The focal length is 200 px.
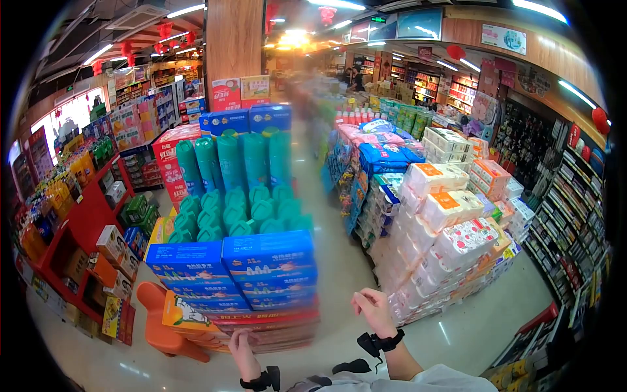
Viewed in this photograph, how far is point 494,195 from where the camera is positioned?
3.997 feet

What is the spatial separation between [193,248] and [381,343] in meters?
0.441

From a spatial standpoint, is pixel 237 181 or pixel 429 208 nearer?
pixel 237 181

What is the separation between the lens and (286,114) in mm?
544

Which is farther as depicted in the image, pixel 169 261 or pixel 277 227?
pixel 277 227

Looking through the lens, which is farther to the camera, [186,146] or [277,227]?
[186,146]

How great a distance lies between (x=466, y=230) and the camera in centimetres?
81.8

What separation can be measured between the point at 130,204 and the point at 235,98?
5.334 feet

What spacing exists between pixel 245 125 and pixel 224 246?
0.361 meters

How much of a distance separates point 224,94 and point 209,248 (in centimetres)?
162.0

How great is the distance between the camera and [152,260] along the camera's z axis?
0.302m

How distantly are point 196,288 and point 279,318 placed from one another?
0.345m

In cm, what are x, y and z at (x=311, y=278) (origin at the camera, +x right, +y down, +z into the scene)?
(-0.4, 19.4, 44.8)

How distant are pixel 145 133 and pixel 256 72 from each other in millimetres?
1981

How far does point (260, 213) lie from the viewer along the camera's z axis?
0.479 meters

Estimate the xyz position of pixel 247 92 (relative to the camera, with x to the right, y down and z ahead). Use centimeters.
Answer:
(-58.2, -91.2, 152.4)

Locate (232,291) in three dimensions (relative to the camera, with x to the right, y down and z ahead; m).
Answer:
(-0.193, 0.227, 0.413)

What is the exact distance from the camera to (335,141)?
222.0cm

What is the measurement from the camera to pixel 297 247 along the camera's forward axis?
37.7 cm

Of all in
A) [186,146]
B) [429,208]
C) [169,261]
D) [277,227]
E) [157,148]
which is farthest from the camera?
[429,208]

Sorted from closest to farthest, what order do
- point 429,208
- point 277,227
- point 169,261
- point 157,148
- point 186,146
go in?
1. point 169,261
2. point 277,227
3. point 186,146
4. point 157,148
5. point 429,208

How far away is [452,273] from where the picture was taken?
0.795 metres

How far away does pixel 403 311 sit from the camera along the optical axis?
102.0cm
